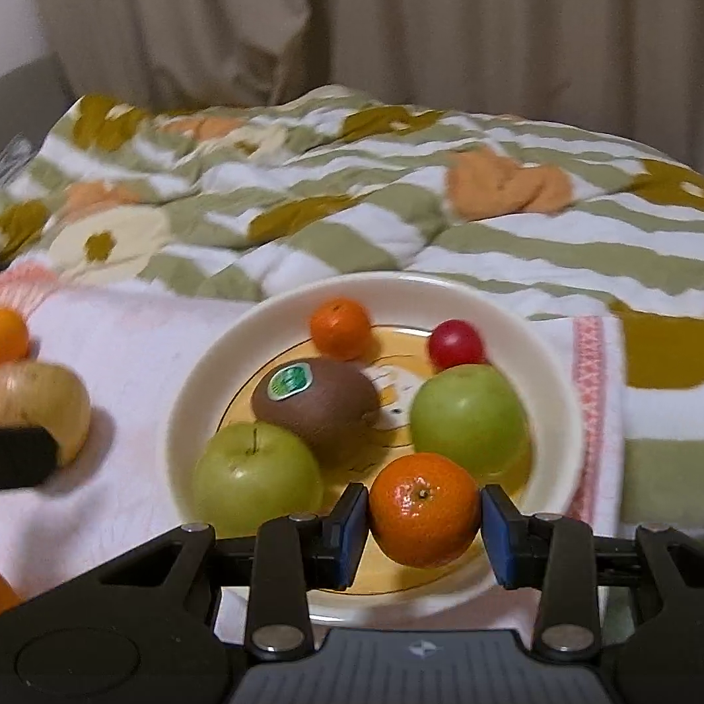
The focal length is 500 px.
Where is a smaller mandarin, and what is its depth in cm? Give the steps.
Location: (341, 328)
Endpoints: (310, 330), (372, 327)
Apparent span = sqrt((372 - 310)**2 + (330 - 327)**2) = 62 px
Real span ~ 3.5 cm
Depth = focal length * real span / apparent span = 500 * 3.5 / 62 = 28.2 cm
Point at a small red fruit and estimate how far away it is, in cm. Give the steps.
Location: (456, 345)
Endpoints: (427, 348), (481, 339)
Apparent span = sqrt((481 - 427)**2 + (348 - 339)**2) = 55 px
Real span ~ 2.9 cm
Depth = focal length * real span / apparent span = 500 * 2.9 / 55 = 26.4 cm
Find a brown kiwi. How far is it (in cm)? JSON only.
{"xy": [316, 403], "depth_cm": 21.0}
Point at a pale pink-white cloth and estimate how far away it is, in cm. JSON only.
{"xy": [151, 342], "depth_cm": 31.0}
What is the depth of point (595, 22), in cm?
93.6
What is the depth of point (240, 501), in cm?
17.4
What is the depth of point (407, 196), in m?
0.71
